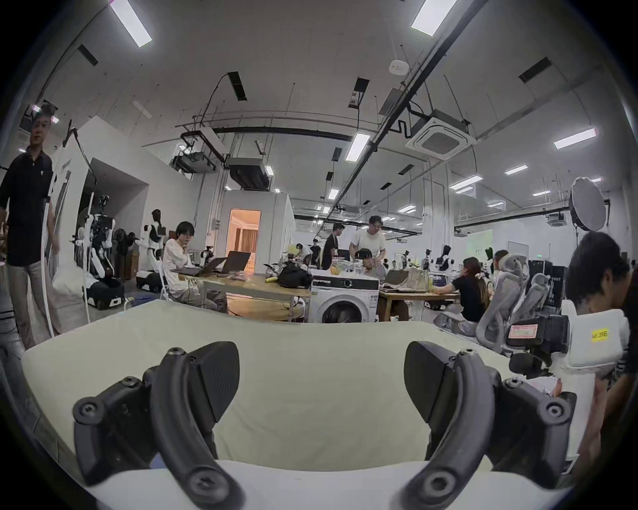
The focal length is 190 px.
The surface at 318,305 is at a depth of 151 cm.
The surface at 223,180 is at a depth of 573 cm.
The surface at 314,274 is at a depth of 159 cm.
The surface at 246,112 is at a depth of 440 cm.
The surface at 416,337 is at a depth of 97 cm.
The surface at 237,136 is at a depth of 541 cm.
From where the picture was taken, the surface at 387,334 is about 103 cm away.
